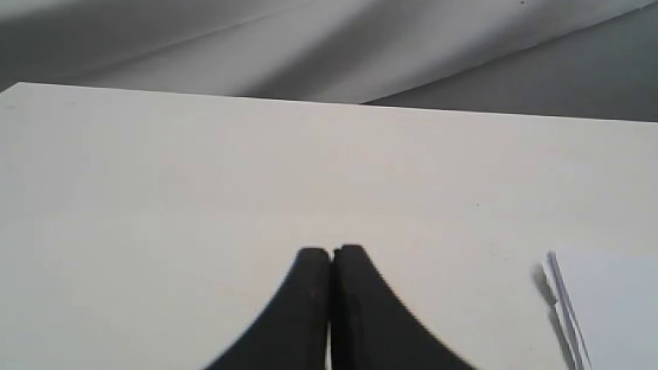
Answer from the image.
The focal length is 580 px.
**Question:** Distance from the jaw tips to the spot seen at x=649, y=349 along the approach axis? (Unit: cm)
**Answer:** about 17.8cm

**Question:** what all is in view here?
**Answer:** A pale tabletop, dark gripper fingers, a flat white object at the right edge, and a grey draped backdrop.

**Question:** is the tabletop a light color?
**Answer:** Yes, the tabletop is white or off-white.

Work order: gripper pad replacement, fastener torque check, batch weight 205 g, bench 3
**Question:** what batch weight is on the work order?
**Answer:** The work order lists a batch weight of 205 g.

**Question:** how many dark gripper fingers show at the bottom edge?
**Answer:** There are two dark fingers at the bottom edge.

